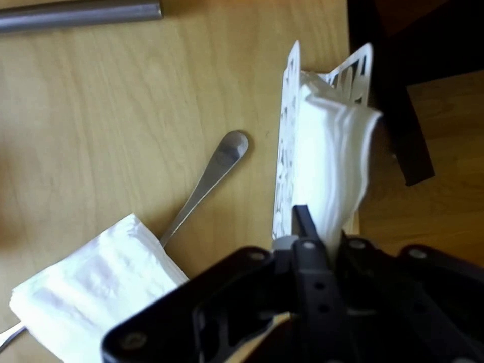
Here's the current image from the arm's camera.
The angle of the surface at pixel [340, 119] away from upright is 66°.
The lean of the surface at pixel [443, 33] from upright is 1°.
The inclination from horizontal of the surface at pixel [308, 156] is 59°.
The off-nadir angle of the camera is 11°.
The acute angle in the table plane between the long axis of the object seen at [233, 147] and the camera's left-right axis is 52°.
